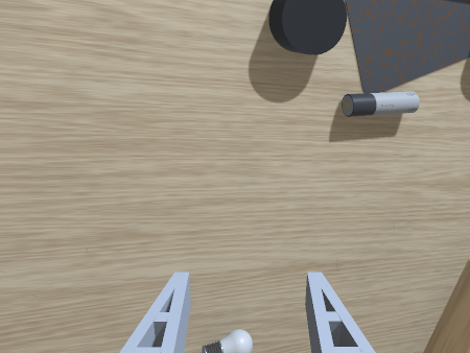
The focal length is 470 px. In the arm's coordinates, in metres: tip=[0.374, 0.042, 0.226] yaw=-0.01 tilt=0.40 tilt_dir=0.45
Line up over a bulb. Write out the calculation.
Bulb: pixel (229, 347)
Where the gripper would land: (143, 130)
Error right in the picture ≈ 0.057 m
Error up in the picture ≈ -0.176 m
Picture right, in the arm's axes = (cos(yaw), sin(yaw)) = (cos(-0.01), sin(-0.01)) = (1.000, -0.010)
Picture up, in the arm's axes = (-sin(yaw), cos(yaw)) = (0.010, 1.000)
Move = error right × picture right + error up × picture up = 0.057 × (1.000, -0.010) + (-0.176) × (0.010, 1.000) = (0.055, -0.177) m
Goal = tip + move = (0.374, 0.042) + (0.055, -0.177) = (0.429, -0.135) m
Distance to move = √(0.055² + (-0.177)²) = 0.185 m
Already lined up (within 0.02 m)? 0.185 ≥ 0.02, so no
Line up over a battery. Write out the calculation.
Battery: pixel (379, 103)
Where the gripper would land: (143, 130)
Error right in the picture ≈ 0.186 m
Error up in the picture ≈ 0.011 m
Picture right, in the arm's axes = (cos(yaw), sin(yaw)) = (cos(-0.01), sin(-0.01)) = (1.000, -0.010)
Picture up, in the arm's axes = (-sin(yaw), cos(yaw)) = (0.010, 1.000)
Move = error right × picture right + error up × picture up = 0.186 × (1.000, -0.010) + 0.011 × (0.010, 1.000) = (0.186, 0.009) m
Goal = tip + move = (0.374, 0.042) + (0.186, 0.009) = (0.560, 0.051) m
Distance to move = √(0.186² + 0.009²) = 0.186 m
Already lined up (within 0.02 m)? 0.186 ≥ 0.02, so no
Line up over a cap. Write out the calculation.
Cap: pixel (307, 18)
Where the gripper would land: (143, 130)
Error right in the picture ≈ 0.115 m
Error up in the picture ≈ 0.078 m
Picture right, in the arm's axes = (cos(yaw), sin(yaw)) = (cos(-0.01), sin(-0.01)) = (1.000, -0.010)
Picture up, in the arm's axes = (-sin(yaw), cos(yaw)) = (0.010, 1.000)
Move = error right × picture right + error up × picture up = 0.115 × (1.000, -0.010) + 0.078 × (0.010, 1.000) = (0.116, 0.077) m
Goal = tip + move = (0.374, 0.042) + (0.116, 0.077) = (0.490, 0.119) m
Distance to move = √(0.116² + 0.077²) = 0.139 m
Already lined up (within 0.02 m)? 0.139 ≥ 0.02, so no
